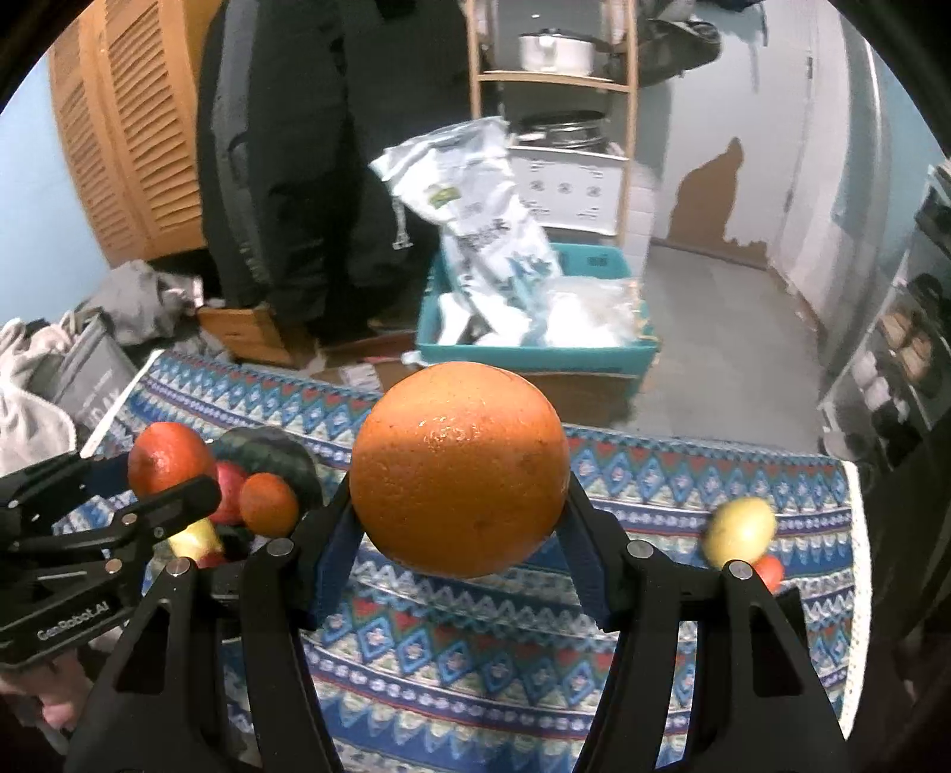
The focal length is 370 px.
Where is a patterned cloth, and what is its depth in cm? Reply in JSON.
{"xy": [476, 654], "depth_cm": 24.6}
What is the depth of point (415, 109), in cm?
47.3
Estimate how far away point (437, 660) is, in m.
0.24
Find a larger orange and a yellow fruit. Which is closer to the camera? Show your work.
Larger orange: pixel (458, 470), depth ≈ 8.1 cm
Yellow fruit: pixel (740, 530), depth ≈ 23.9 cm
Compare the depths: 8.1 < 23.9
Closer: larger orange
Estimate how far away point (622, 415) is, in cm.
82.7
